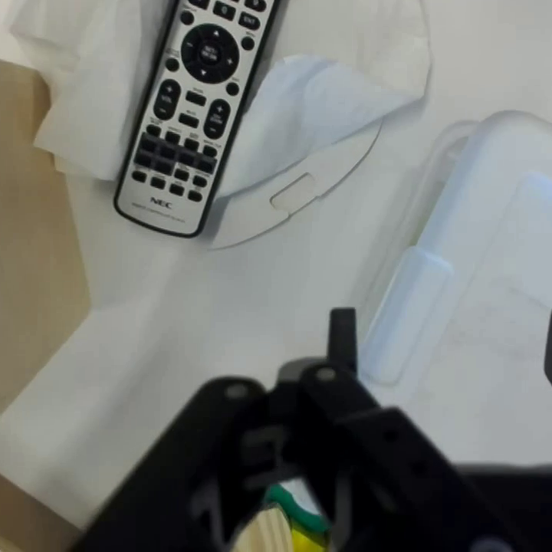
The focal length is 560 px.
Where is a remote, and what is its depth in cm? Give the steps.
Location: (216, 29)
Endpoints: (146, 91), (238, 122)
Apparent size = √((238 − 146)² + (122 − 91)²) = 97 px
Physical size ≈ 5.0 cm
Depth = focal length × physical size / apparent size = 560 × 5.0 / 97 = 28.9 cm
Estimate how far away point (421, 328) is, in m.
0.25
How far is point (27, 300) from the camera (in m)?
0.25
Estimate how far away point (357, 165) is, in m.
0.35
